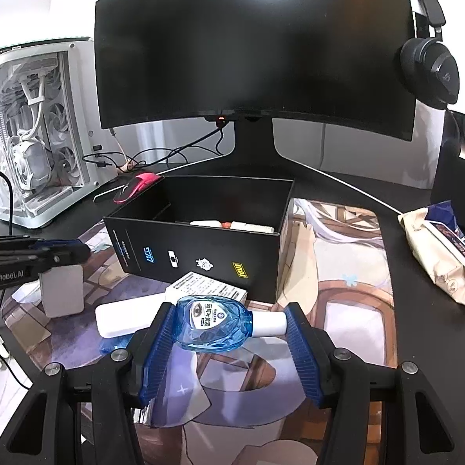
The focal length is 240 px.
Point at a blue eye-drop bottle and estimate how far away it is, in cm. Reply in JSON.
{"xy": [209, 323], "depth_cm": 10.8}
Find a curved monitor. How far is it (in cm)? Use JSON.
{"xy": [303, 47], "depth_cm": 24.0}
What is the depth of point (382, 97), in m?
0.238
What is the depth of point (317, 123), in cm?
45.3
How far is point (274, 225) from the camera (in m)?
0.289
